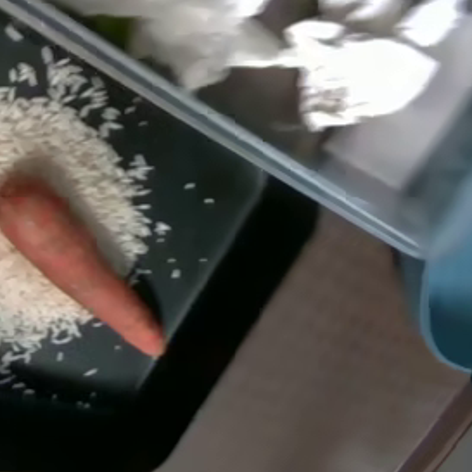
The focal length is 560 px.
Q: left or right: which way must the carrot @ (40, 225) shift to be centred horizontally in the frame?
A: right
Q: Does the carrot @ (40, 225) span more than 5 centimetres in width? True or false?
A: false
